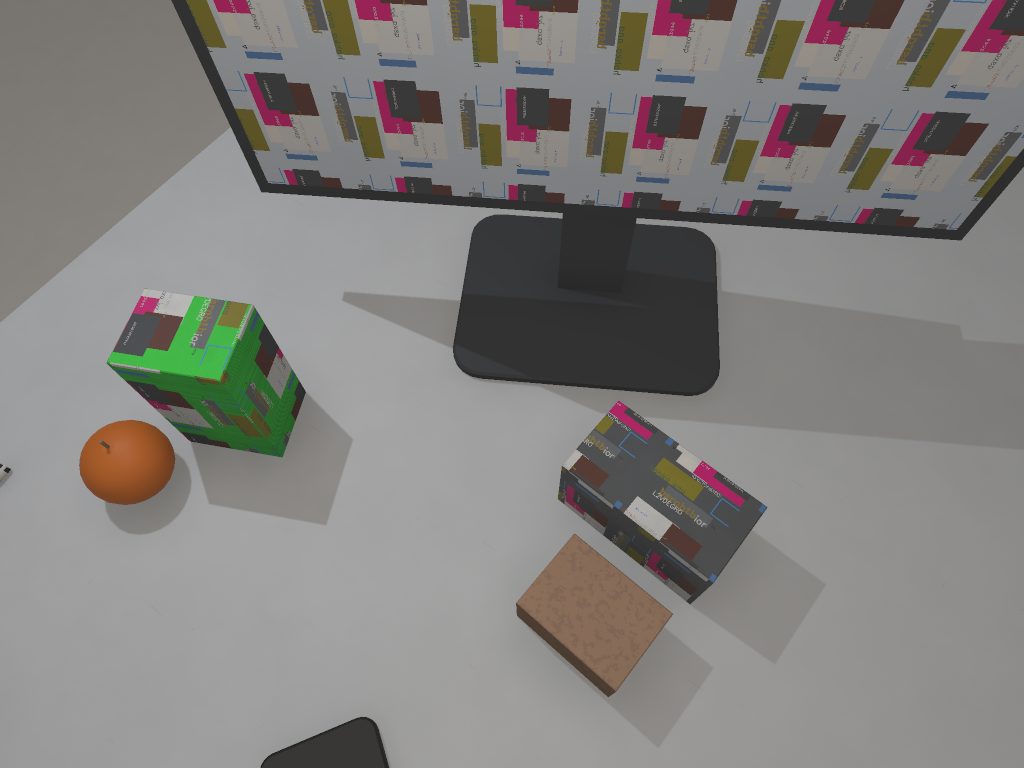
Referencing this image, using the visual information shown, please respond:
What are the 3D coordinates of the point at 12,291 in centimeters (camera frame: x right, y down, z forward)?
(-101.5, -18.8, 144.0)

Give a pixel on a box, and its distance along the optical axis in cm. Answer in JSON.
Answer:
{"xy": [657, 501], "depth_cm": 46.0}

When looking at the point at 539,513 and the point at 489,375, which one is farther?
the point at 489,375

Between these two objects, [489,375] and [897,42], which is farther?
[489,375]

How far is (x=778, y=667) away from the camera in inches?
18.85

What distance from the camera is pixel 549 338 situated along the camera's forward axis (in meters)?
0.591

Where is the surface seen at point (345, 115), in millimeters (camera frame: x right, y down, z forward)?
(-107, -172, 454)

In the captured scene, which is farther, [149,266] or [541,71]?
[149,266]

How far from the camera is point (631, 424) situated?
485 mm

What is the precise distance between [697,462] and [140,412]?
0.440 m

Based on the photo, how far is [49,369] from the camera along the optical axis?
23.48 inches

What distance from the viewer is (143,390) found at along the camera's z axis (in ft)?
1.577

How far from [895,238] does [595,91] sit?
37.9 cm

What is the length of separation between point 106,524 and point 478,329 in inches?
12.68

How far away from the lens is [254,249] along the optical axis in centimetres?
65.2

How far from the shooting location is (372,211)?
26.40 inches

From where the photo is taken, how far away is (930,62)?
380 mm

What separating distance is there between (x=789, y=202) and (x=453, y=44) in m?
0.246
